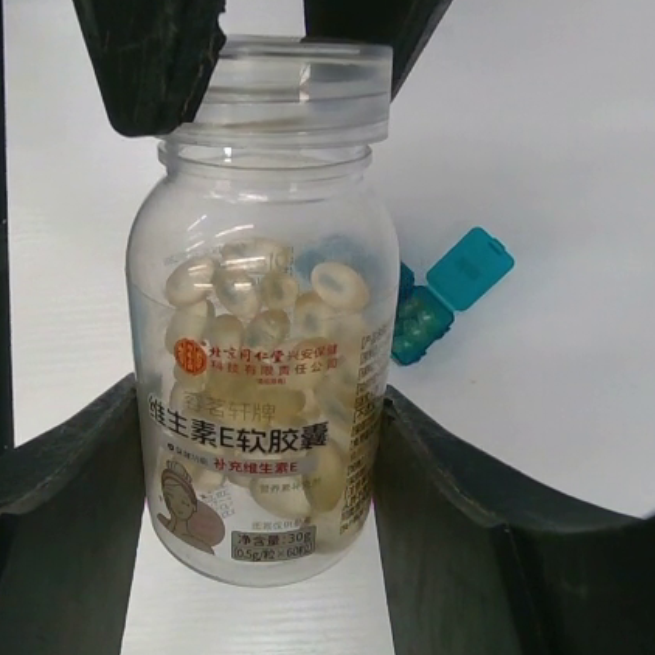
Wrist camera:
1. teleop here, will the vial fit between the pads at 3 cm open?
No.
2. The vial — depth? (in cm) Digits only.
9.4
